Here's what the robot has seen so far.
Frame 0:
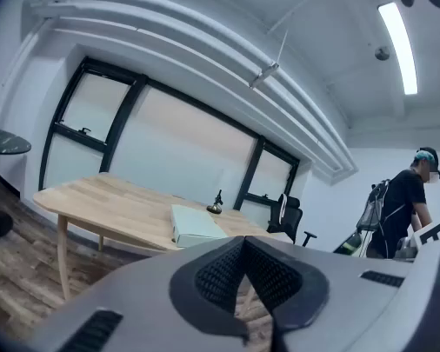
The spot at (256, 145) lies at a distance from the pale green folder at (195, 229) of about 1.47 metres.
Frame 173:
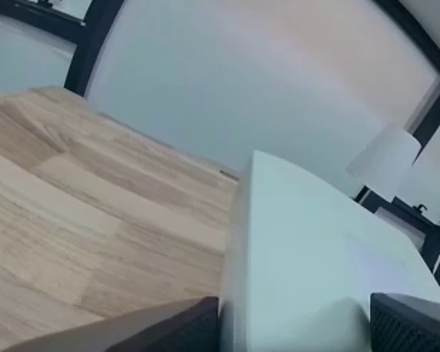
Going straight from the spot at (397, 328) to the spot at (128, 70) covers 1.15 metres.
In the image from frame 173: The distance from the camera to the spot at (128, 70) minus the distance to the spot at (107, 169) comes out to 0.53 metres.
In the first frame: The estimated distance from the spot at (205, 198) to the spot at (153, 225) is 1.07 metres.
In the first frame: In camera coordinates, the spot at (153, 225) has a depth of 0.56 metres.
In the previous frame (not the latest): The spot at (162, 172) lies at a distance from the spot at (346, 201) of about 2.97 metres.
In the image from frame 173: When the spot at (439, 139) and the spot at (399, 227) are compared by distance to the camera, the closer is the spot at (439, 139).
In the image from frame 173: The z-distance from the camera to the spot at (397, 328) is 0.05 metres.
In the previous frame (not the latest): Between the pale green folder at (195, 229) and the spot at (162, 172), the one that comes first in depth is the pale green folder at (195, 229).
